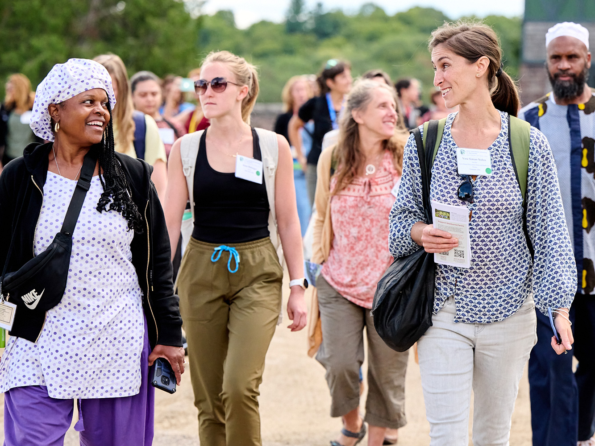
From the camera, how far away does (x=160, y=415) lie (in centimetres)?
1043

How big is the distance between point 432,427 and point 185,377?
607cm

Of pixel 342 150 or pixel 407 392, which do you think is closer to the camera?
pixel 342 150

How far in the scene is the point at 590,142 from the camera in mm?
8061

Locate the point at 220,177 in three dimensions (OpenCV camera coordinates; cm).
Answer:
(-37, -22, 756)

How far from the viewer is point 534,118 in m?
8.41

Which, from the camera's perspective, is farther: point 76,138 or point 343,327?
point 343,327

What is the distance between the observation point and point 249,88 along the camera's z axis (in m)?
8.19

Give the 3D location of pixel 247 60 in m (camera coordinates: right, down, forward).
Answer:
(-0.29, -0.94, 9.10)

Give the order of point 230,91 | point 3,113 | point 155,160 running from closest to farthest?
point 230,91, point 155,160, point 3,113

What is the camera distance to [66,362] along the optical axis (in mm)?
5450

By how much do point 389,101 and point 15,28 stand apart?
4077 cm

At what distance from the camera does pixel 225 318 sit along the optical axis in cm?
758

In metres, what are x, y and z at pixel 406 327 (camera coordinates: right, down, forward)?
(0.41, 0.39, 5.87)

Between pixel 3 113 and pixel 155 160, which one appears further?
pixel 3 113

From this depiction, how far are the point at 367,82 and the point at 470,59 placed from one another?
11.2 ft

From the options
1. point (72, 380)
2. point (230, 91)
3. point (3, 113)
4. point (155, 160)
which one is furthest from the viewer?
point (3, 113)

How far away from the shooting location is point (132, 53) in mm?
53508

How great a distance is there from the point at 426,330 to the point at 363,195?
2.79m

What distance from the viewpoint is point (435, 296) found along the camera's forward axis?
19.4 ft

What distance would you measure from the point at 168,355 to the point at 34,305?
694 mm

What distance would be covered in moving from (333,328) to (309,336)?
598 mm

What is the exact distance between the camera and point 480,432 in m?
6.04
